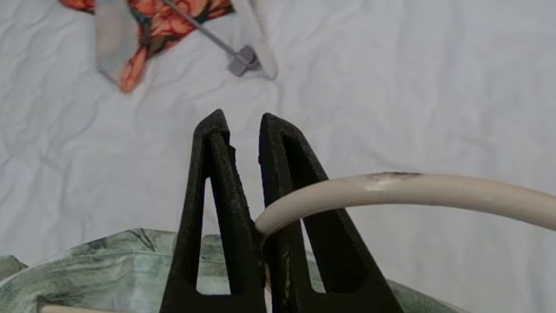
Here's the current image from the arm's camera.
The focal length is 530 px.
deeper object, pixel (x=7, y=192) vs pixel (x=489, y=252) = pixel (x=7, y=192)
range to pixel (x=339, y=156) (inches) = 29.2
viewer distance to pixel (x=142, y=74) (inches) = 33.6
